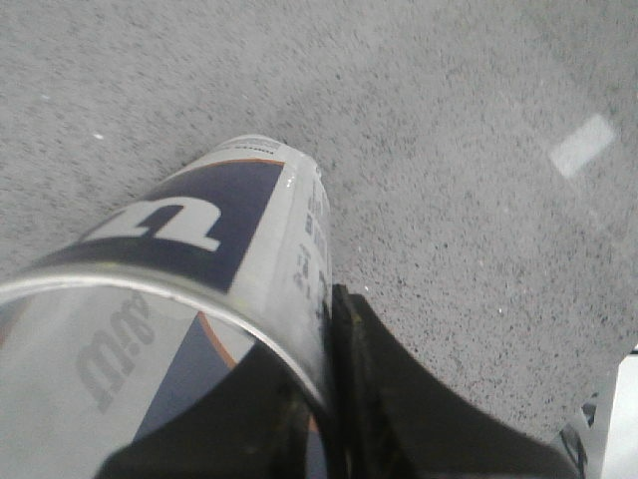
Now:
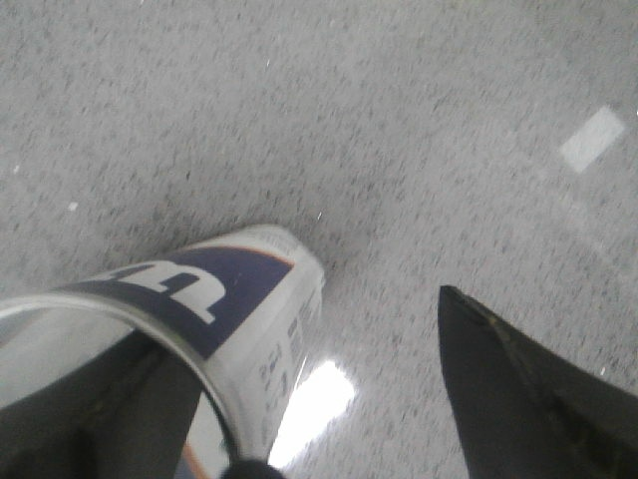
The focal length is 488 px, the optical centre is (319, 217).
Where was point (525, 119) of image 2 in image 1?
[531, 93]
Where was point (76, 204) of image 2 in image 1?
[103, 134]
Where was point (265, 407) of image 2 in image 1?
moved
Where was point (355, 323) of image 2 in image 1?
[364, 268]
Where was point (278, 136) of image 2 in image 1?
[298, 88]
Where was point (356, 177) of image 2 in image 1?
[370, 132]
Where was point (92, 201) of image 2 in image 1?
[118, 132]
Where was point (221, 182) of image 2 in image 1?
[242, 126]
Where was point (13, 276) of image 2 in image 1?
[39, 196]
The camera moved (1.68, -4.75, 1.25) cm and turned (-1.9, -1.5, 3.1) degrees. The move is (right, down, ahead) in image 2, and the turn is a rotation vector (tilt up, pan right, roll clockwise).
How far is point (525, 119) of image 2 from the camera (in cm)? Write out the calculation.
Match in image 1: (531, 93)
Lens distortion: small
Without the rotation = (531, 93) rotated by (1.9, 1.5, -3.1) degrees = (541, 62)
Parallax in y = 62 - 119 = -57 px
Pixels from centre = 62 - 217 = -155 px
Depth = (focal length * move down - pixels from centre * move ahead) / parallax = (488 * (-4.75) - (-155) * 1.25) / (-57) = (-2318 - (-193.75)) / (-57) = -2124.25 / (-57) = 37.3 cm
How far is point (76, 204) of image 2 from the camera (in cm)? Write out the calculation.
Match in image 1: (103, 134)
Lens distortion: small
Without the rotation = (103, 134) rotated by (1.9, 1.5, -3.1) degrees = (112, 130)
Parallax in y = 130 - 204 = -74 px
Pixels from centre = 130 - 217 = -87 px
Depth = (focal length * move down - pixels from centre * move ahead) / parallax = (488 * (-4.75) - (-87) * 1.25) / (-74) = (-2318 - (-108.75)) / (-74) = -2209.25 / (-74) = 29.9 cm
